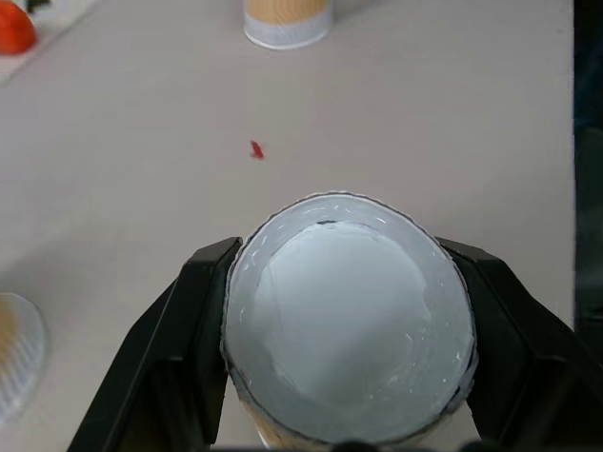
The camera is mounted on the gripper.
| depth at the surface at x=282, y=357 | 73 millimetres. |
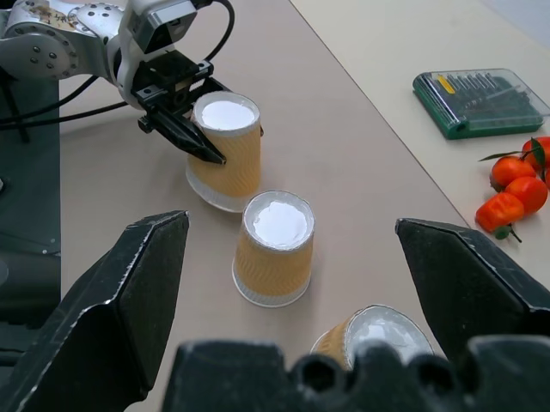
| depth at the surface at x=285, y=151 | 405 millimetres. |
